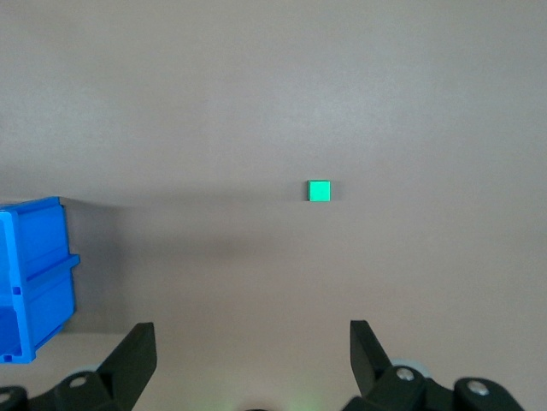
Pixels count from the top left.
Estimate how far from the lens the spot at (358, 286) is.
64.6 cm

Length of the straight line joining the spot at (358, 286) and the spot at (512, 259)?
29.7 cm

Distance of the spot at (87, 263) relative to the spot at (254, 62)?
50.2 cm

